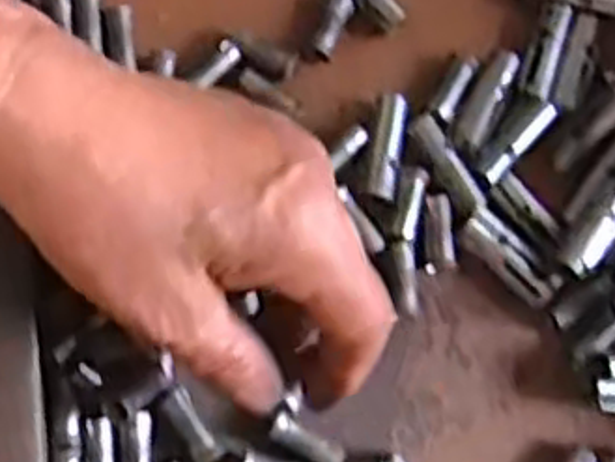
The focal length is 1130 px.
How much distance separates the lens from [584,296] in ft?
1.322

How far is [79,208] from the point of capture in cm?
27.8

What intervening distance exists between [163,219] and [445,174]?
14.6cm

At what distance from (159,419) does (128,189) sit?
11.6cm

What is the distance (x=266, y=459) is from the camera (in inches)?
14.76

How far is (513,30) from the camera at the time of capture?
41.9 cm

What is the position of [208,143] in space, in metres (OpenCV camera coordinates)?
(-0.026, -0.023, 0.292)

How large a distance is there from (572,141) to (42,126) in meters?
0.206

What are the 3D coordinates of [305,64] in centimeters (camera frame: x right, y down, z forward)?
(-0.1, -6.0, 40.7)

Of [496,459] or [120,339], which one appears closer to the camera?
[120,339]

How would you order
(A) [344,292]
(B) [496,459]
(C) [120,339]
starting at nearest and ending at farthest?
(A) [344,292]
(C) [120,339]
(B) [496,459]

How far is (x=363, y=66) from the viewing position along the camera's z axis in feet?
1.354

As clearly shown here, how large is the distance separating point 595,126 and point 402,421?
12.1 cm

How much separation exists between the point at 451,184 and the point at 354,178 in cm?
3.3

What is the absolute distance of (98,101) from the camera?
284 mm

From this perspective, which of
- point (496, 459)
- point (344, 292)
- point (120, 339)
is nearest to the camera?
point (344, 292)

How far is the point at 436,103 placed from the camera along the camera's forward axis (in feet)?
1.325

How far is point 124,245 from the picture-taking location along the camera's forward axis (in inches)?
11.12

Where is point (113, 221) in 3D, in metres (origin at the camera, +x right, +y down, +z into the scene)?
(-0.048, -0.002, 0.279)

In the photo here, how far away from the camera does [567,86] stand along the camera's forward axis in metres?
0.412

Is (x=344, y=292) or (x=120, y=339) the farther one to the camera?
(x=120, y=339)

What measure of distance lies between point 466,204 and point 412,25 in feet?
0.230
